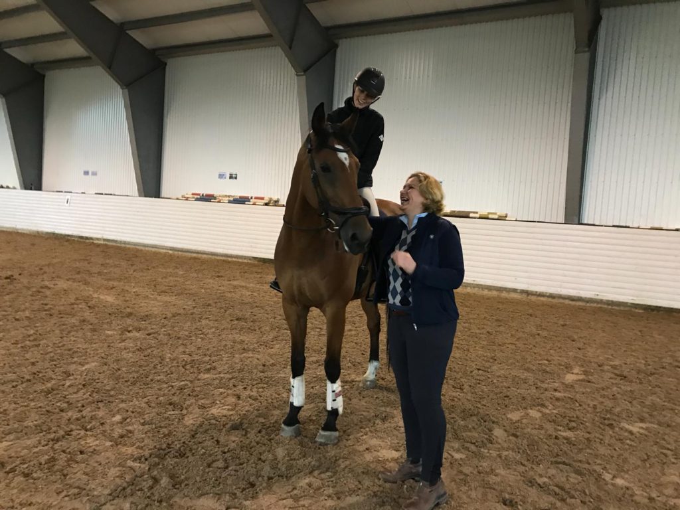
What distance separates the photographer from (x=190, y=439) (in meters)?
2.52

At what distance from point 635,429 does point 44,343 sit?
4783 mm

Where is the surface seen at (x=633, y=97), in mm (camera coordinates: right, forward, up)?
(5690, 8414, 3061)

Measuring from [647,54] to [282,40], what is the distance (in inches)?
294

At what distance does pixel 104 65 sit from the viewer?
12.3 m

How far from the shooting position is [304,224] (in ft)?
8.48

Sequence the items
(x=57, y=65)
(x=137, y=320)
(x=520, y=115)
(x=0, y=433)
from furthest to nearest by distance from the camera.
1. (x=57, y=65)
2. (x=520, y=115)
3. (x=137, y=320)
4. (x=0, y=433)

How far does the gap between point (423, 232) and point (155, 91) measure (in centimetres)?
1427

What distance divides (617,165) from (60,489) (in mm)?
9858

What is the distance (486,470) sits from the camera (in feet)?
7.70

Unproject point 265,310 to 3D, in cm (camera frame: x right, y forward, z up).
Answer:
(-100, 585, -75)

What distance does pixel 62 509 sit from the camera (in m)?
1.88

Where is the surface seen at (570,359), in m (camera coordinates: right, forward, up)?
(2.32, 4.36, -1.05)

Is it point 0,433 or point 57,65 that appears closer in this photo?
point 0,433

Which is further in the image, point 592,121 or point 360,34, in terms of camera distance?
point 360,34

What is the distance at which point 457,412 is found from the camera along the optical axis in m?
3.06

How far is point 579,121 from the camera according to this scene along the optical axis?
328 inches

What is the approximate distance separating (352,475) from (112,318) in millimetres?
3803

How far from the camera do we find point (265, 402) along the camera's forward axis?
309cm

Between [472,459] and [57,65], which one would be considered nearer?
[472,459]

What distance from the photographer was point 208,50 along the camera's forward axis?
12.9m

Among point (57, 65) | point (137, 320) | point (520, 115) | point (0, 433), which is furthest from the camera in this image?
point (57, 65)

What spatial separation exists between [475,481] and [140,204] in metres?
11.5
